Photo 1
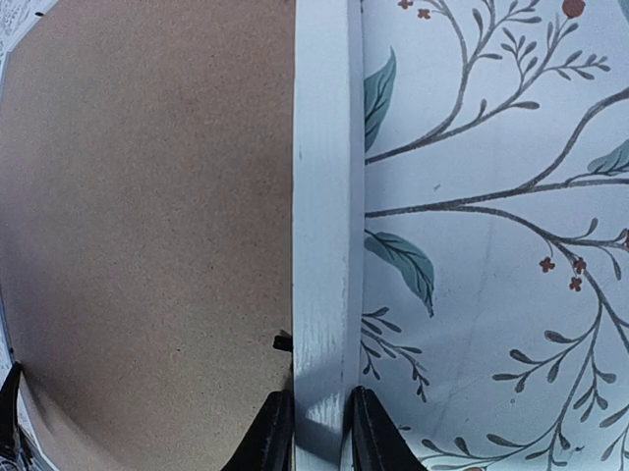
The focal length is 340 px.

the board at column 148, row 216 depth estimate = 0.118 meters.
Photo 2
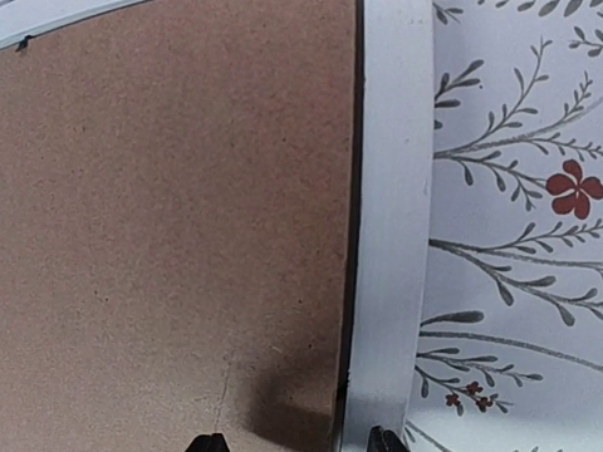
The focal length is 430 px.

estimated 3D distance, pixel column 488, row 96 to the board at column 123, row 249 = 0.107 meters.
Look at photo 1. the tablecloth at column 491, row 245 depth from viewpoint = 0.079 meters.
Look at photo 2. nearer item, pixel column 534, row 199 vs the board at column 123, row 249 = Pixel column 534, row 199.
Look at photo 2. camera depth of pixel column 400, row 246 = 0.098 meters.
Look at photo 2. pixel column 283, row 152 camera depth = 0.104 meters.
